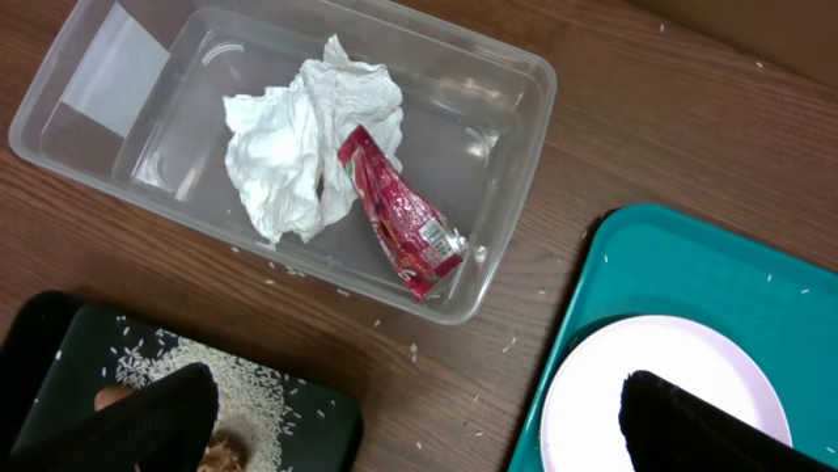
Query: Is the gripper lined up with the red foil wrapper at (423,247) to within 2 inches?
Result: Nope
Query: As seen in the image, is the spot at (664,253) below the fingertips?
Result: Nope
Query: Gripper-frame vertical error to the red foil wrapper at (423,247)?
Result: 3.4 inches down
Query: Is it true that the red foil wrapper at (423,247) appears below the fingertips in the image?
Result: Nope
